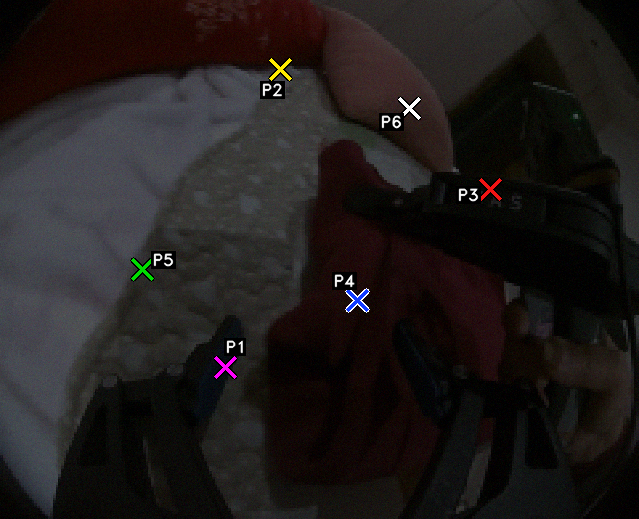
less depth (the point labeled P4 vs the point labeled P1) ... The point labeled P1
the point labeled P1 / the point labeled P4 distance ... 7.0 cm
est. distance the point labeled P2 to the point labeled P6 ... 24.3 cm
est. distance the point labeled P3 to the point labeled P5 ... 14.8 cm
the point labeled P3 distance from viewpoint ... 7.0 cm
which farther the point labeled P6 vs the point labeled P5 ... The point labeled P6
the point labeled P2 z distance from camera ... 34.6 cm
